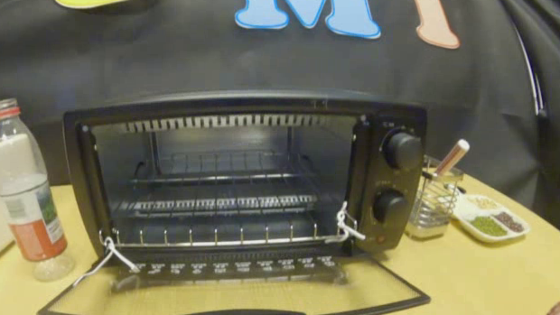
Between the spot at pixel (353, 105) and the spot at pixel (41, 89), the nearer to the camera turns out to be the spot at pixel (353, 105).
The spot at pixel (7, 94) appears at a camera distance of 42.0 cm.
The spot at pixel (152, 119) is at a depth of 20.9 cm.
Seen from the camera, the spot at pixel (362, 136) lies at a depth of 25.4 cm.
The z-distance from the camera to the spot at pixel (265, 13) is 55.6 cm.
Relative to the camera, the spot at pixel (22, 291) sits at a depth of 20.1 cm.
